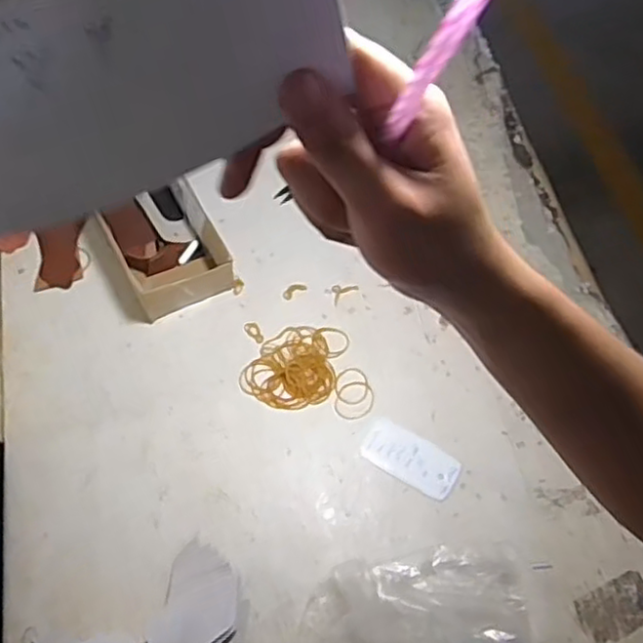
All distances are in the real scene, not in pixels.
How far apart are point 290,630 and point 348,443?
203mm

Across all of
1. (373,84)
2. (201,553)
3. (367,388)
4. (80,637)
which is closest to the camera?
(373,84)

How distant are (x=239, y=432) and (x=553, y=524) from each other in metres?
0.341

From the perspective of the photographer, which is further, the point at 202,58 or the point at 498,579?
the point at 498,579

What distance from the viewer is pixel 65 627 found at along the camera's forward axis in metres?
0.611

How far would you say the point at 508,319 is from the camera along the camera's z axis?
1.053ft

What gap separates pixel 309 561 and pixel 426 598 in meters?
0.118

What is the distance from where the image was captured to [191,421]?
29.16 inches

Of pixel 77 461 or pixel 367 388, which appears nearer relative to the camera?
pixel 77 461

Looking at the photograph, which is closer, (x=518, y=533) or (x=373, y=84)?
(x=373, y=84)

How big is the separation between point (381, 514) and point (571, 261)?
418 mm

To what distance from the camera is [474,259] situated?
0.977 feet

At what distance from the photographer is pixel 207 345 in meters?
0.790

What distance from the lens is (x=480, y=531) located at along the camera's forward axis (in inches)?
27.55

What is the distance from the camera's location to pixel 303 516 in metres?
0.691

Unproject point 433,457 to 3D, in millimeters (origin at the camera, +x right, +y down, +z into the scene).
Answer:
(121, 148, 741)

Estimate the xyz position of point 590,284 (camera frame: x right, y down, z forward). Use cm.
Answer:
(32.9, -4.4, 87.0)

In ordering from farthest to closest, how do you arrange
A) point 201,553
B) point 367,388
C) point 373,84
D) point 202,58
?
point 367,388
point 201,553
point 373,84
point 202,58

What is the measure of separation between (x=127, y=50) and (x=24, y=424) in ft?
1.968

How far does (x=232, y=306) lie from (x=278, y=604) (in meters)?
0.348

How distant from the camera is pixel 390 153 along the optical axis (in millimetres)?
278

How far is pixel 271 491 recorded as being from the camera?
704mm

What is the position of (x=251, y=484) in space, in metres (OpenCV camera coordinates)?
(-0.075, 0.173, 0.707)
